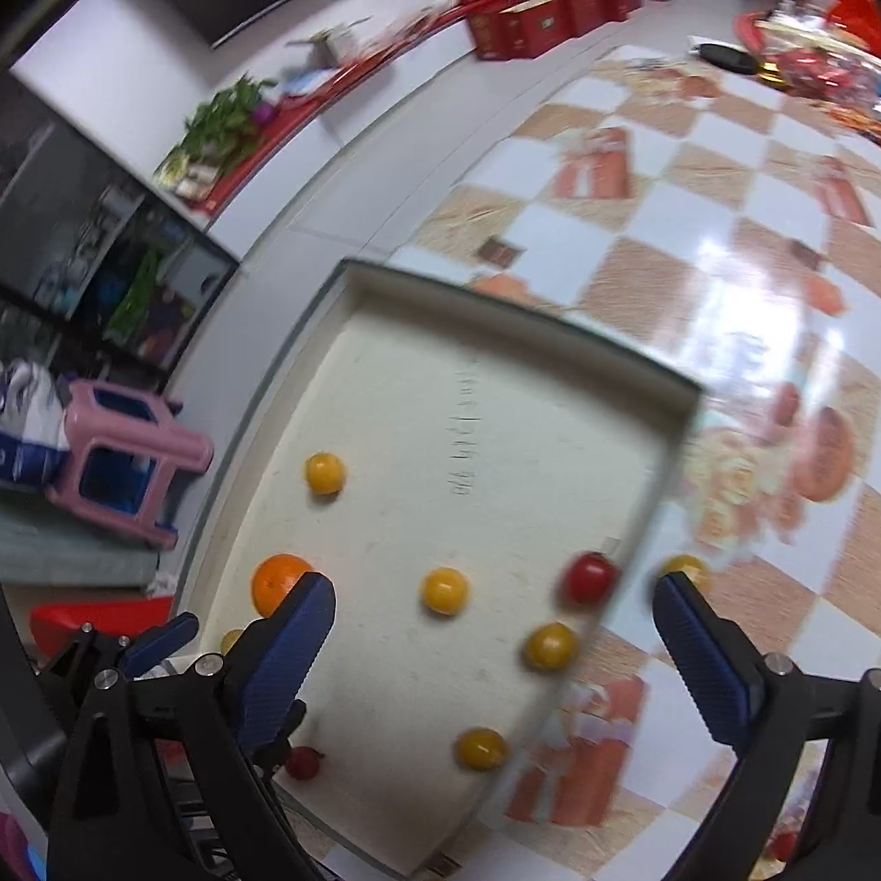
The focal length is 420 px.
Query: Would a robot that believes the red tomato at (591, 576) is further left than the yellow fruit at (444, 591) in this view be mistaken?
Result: yes
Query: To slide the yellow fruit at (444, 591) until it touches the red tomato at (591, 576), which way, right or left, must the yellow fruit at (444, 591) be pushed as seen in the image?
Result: right
